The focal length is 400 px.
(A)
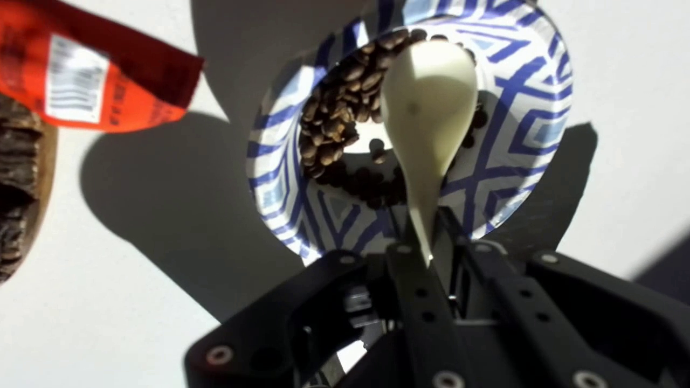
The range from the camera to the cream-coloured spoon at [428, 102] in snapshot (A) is 147 mm.
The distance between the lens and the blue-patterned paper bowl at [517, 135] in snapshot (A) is 186 mm.
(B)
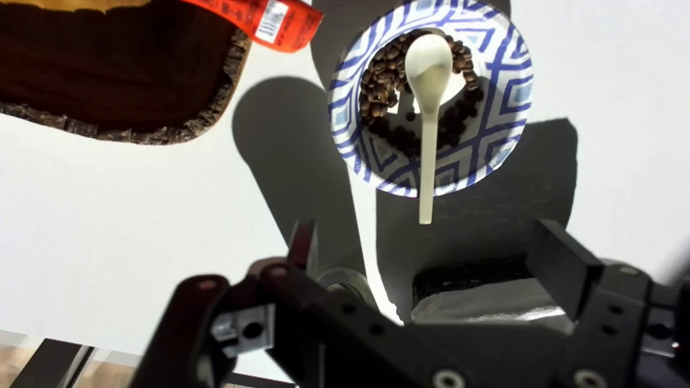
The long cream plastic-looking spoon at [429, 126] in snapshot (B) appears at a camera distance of 283 mm.
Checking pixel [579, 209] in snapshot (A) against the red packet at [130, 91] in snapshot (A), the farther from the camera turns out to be pixel [579, 209] in snapshot (A).
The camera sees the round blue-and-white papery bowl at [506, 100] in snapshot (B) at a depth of 288 mm.
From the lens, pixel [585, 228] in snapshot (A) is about 323 mm away.
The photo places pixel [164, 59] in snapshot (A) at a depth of 94 mm.
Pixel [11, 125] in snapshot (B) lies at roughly 302 mm from the camera.
